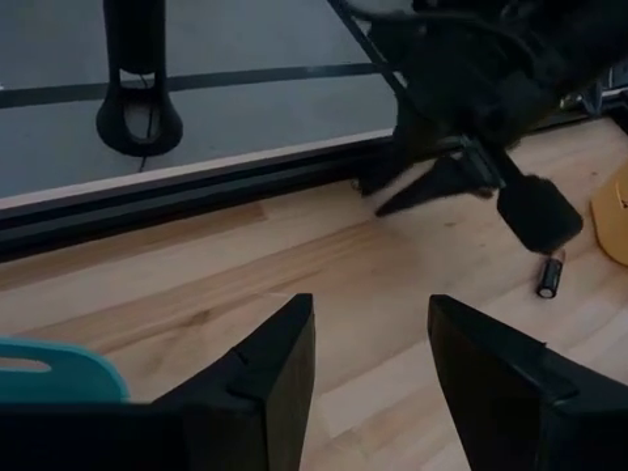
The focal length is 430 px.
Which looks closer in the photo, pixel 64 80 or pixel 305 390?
pixel 305 390

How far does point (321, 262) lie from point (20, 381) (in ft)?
0.55

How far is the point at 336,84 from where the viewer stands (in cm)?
177.5

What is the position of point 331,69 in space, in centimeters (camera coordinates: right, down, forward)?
(7.7, -70.9, 181.6)

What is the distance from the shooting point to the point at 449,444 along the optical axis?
24.0cm

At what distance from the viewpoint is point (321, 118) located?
1.63 m

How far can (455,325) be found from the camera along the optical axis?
8.5cm

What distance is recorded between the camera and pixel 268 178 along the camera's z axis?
0.940ft

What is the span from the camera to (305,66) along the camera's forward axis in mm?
1780

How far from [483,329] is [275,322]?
0.136ft

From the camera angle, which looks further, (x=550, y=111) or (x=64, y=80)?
(x=64, y=80)

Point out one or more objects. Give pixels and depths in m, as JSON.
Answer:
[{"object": "teal bin", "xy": [3, 370], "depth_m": 0.168}]

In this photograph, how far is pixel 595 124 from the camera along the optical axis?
491 millimetres

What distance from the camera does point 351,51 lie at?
1.93 metres

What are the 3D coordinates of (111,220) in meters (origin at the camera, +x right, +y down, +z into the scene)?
(-0.113, -0.008, 0.242)

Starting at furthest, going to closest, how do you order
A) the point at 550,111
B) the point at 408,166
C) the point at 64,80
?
the point at 64,80 → the point at 408,166 → the point at 550,111

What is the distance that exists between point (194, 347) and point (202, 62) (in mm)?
1590

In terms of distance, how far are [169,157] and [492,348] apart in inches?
54.00
